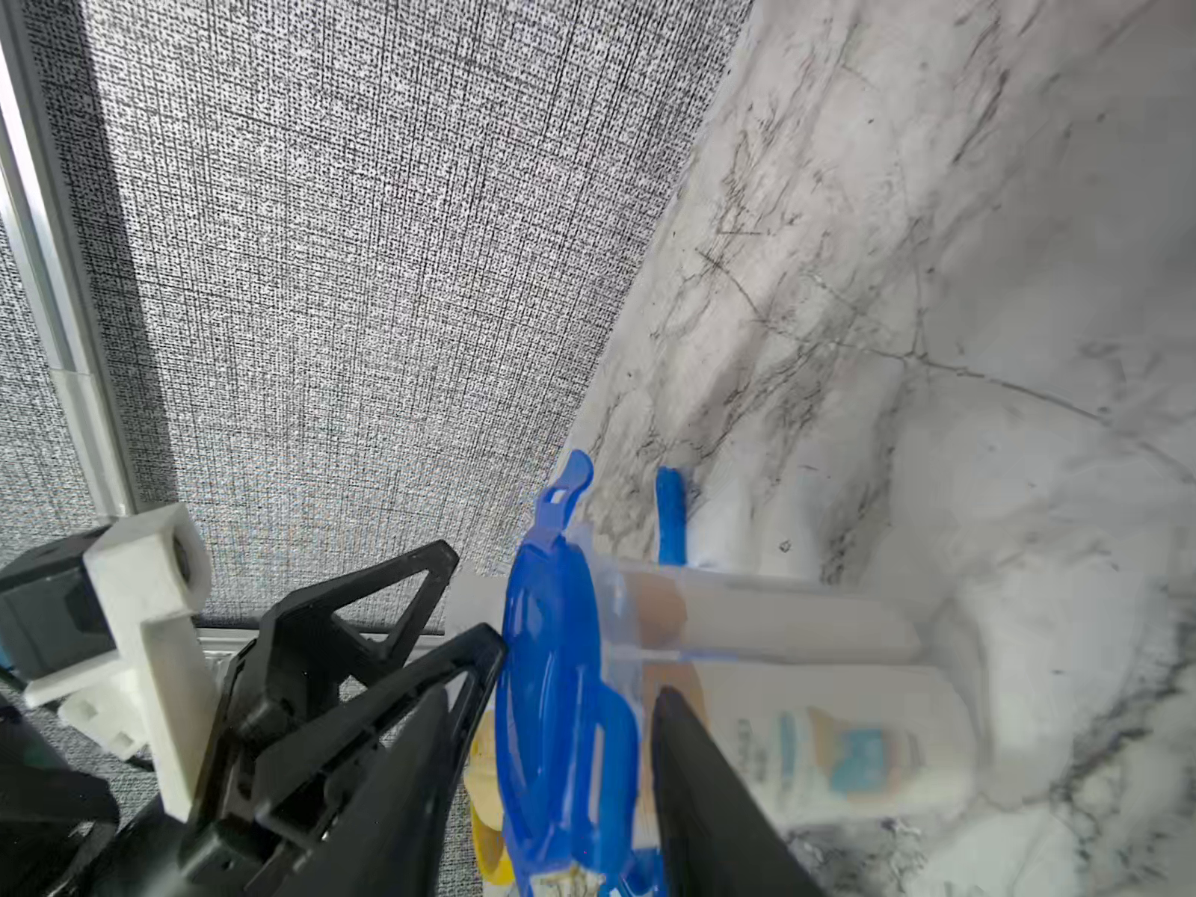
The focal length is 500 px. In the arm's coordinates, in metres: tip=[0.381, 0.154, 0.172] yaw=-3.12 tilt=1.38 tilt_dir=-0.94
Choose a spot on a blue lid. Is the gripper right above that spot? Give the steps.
Blue lid: pixel (558, 702)
Spot straight below the gripper: (1102, 723)
Offset right in the image: about -0.019 m
Offset up in the image: about 0.002 m
Image right, in the arm's axes = (cos(yaw), sin(yaw)) = (cos(-3.12), sin(-3.12)) = (-1.000, -0.022)
Image up, in the arm's axes = (-sin(yaw), cos(yaw)) = (0.022, -1.000)
Move = offset right * image right + offset up * image up = -0.019 * (-1.000, -0.022) + 0.002 * (0.022, -1.000) = (0.019, -0.002) m
New position = tip + move = (0.381, 0.154) + (0.019, -0.002) = (0.400, 0.152) m
Length of the move = sqrt(0.019^2 + (-0.002)^2) = 0.019 m
Lined up (within 0.02 m)? 0.019 < 0.02, so yes
